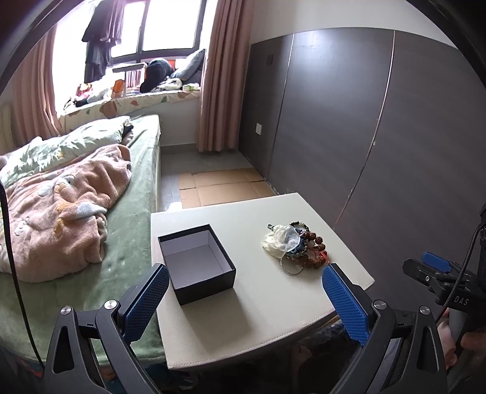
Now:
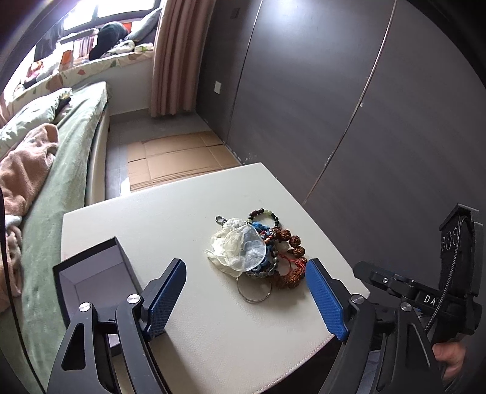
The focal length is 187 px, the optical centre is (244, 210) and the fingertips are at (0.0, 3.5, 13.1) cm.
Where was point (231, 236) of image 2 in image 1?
[278, 231]
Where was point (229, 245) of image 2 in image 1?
[277, 236]
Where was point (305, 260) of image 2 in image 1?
[325, 251]
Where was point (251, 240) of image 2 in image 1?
[291, 234]
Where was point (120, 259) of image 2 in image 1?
[205, 242]
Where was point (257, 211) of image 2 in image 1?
[294, 222]
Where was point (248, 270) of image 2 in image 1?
[288, 251]
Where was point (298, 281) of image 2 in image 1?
[320, 263]
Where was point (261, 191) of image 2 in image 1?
[298, 212]
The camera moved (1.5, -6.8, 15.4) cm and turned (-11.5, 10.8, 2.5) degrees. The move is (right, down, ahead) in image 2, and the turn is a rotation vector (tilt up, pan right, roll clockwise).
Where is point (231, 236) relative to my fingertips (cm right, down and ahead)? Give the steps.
Match in image 1: (278, 231)
Lens distortion: small
Corrected for the turn = (278, 231) rotated by (11.5, -10.8, -2.5) degrees = (242, 192)
Parallax in y = 192 - 236 = -44 px
Pixels from centre = 192 - 210 = -18 px
Depth = (focal length * move down - pixels from centre * move ahead) / parallax = (187 * (-6.8) - (-18) * 15.4) / (-44) = (-1271.6 - (-277.2)) / (-44) = -994.4 / (-44) = 22.6 cm
Right of the camera = (x - centre x) * depth / focal length = (231 - 244) * 22.6 / 187 = -1.6 cm
Down from the camera = (y - centre y) * depth / focal length = (236 - 210) * 22.6 / 187 = 3.1 cm
Offset = (right, down, depth) - fingertips = (-1.6, 3.1, 22.6) - (0.0, 3.5, 13.1) = (-1.6, -0.4, 9.5) cm
Would the fingertips close on that exact spot? no
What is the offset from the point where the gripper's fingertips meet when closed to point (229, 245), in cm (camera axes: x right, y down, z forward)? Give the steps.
Match in image 1: (277, 236)
Lens distortion: small
Corrected for the turn = (277, 236) rotated by (11.5, -10.8, -2.5) degrees = (241, 197)
Parallax in y = 197 - 245 = -48 px
Pixels from centre = 197 - 210 = -13 px
Depth = (focal length * move down - pixels from centre * move ahead) / parallax = (187 * (-6.8) - (-13) * 15.4) / (-48) = (-1271.6 - (-200.2)) / (-48) = -1071.4 / (-48) = 22.3 cm
Right of the camera = (x - centre x) * depth / focal length = (229 - 244) * 22.3 / 187 = -1.8 cm
Down from the camera = (y - centre y) * depth / focal length = (245 - 210) * 22.3 / 187 = 4.2 cm
Offset = (right, down, depth) - fingertips = (-1.8, 4.2, 22.3) - (0.0, 3.5, 13.1) = (-1.8, 0.7, 9.2) cm
Would the fingertips close on that exact spot? no
